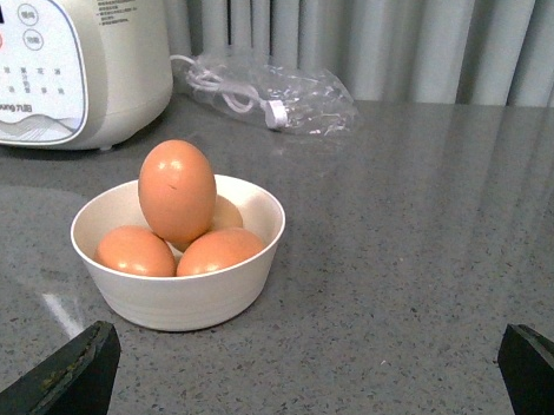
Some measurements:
Along the tool axis, the top egg sits beyond the tool tip by 5.7 inches.
The left-right offset of the top egg with respect to the end effector is 2.0 inches left.
